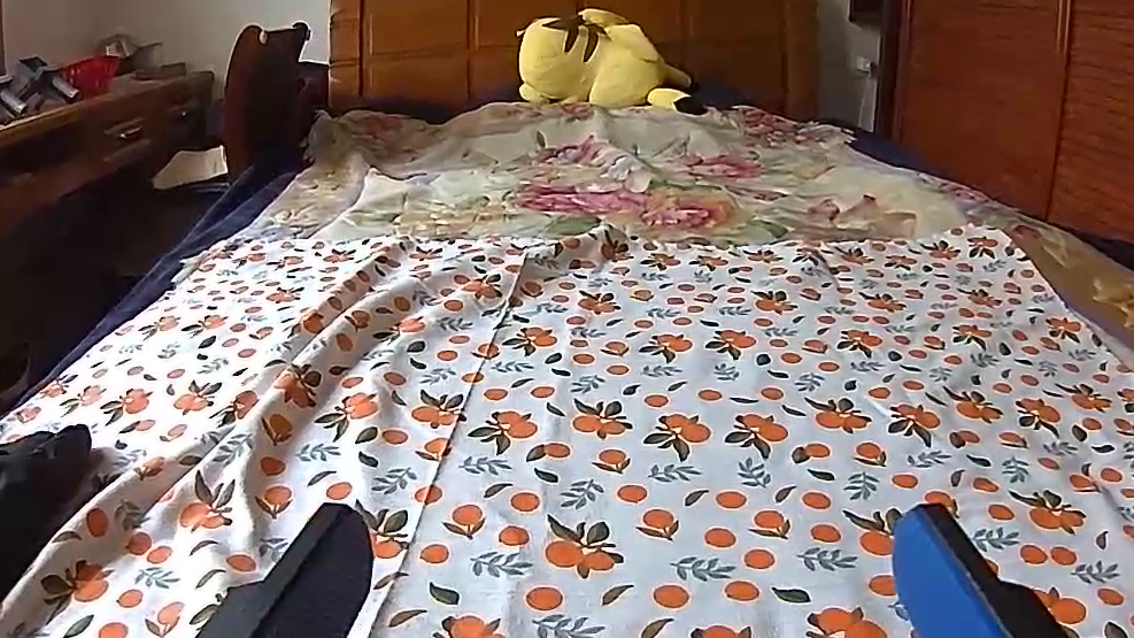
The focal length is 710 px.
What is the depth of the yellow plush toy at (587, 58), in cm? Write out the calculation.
Physical span ≈ 37.7 cm
Endpoints: (518, 55), (665, 62)
Span in pixels = √((665 − 518)² + (62 − 55)²) = 147 px
Distance from the camera = focal length × physical span ÷ span in pixels = 710 × 37.7 ÷ 147 = 182.1 cm
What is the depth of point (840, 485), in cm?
48.7
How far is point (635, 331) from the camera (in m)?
0.719
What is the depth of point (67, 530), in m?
0.344
